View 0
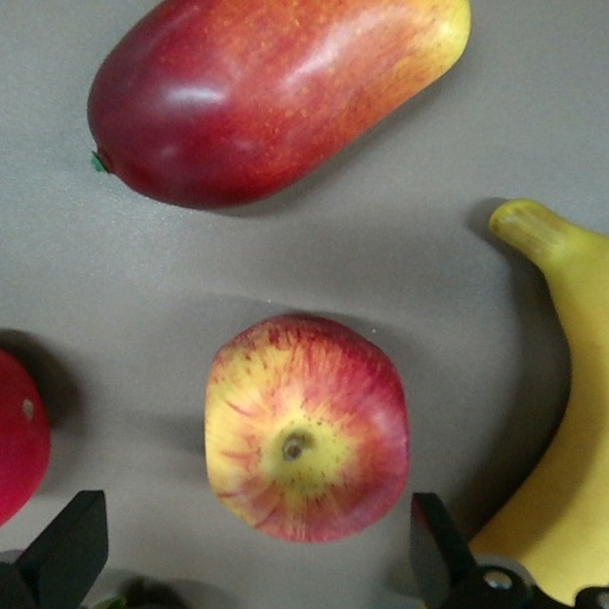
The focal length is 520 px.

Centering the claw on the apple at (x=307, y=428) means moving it 15 mm to the right and 33 mm up.
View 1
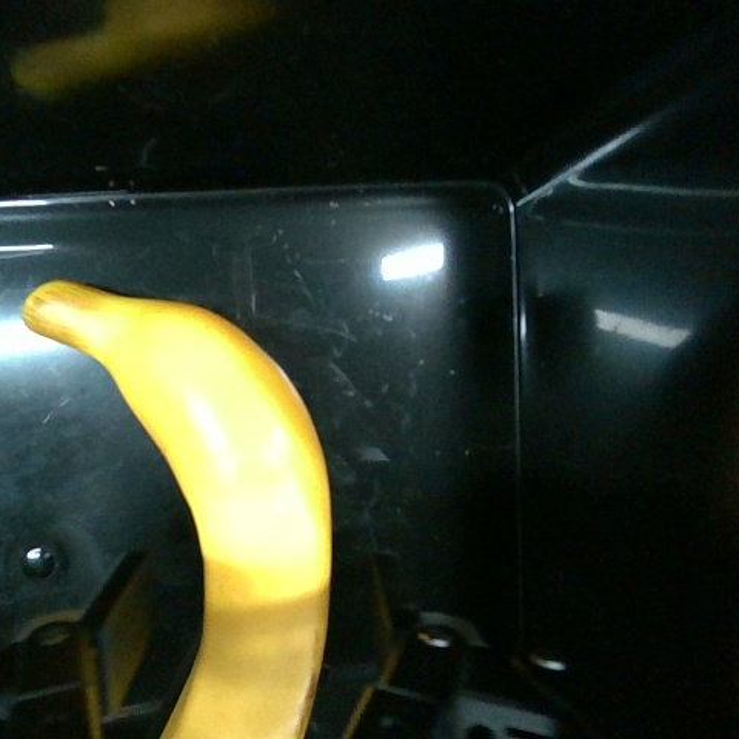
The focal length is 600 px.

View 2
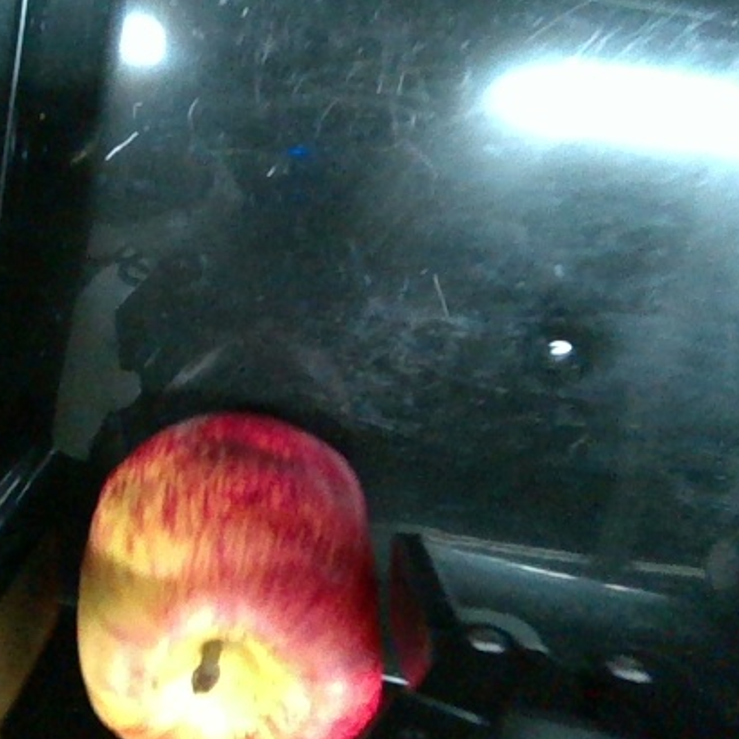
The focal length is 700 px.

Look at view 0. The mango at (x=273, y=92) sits 128 mm from the gripper's fingertips.
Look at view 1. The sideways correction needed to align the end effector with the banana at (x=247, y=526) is 1 mm to the left.
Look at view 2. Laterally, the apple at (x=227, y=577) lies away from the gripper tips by 4 mm to the right.
